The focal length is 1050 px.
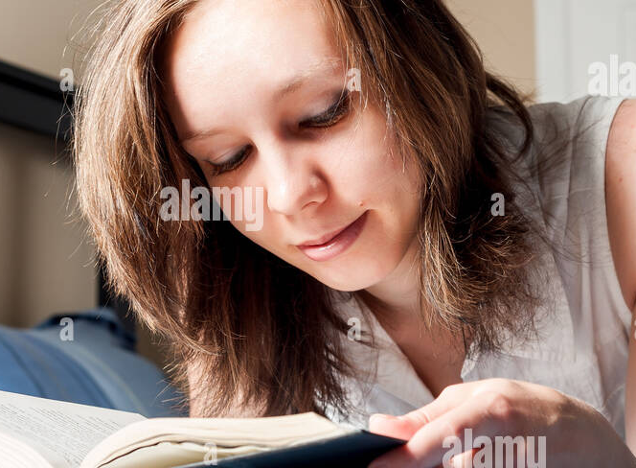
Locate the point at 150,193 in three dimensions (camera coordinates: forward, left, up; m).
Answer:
(0.95, 0.15, 0.04)

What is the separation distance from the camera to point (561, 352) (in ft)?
3.41

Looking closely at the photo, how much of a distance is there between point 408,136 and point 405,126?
0.04ft

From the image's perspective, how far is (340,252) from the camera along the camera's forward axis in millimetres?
880

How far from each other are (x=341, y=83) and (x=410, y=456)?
0.42 metres

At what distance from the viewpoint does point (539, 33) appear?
9.46ft

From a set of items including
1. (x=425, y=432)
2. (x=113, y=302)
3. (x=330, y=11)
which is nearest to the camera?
(x=425, y=432)

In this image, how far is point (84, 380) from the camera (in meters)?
1.46

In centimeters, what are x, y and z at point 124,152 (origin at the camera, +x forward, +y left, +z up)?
(92, 17, 7)

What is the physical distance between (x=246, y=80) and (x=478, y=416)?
0.40m

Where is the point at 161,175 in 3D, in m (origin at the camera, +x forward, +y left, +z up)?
(0.93, 0.14, 0.05)

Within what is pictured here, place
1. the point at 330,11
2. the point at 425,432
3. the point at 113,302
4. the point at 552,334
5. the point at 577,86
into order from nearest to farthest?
the point at 425,432
the point at 330,11
the point at 552,334
the point at 113,302
the point at 577,86

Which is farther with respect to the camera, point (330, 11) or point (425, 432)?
point (330, 11)

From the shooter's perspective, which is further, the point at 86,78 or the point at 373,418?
the point at 86,78

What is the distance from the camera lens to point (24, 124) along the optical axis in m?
1.90

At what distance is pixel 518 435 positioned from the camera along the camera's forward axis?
0.55m

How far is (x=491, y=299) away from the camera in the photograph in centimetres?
95

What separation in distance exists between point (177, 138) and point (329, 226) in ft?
0.55

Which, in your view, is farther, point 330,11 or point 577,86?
point 577,86

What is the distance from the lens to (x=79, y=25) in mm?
2065

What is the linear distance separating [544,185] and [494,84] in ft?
0.37

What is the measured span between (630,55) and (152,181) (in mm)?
2071

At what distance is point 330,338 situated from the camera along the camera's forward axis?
3.70ft
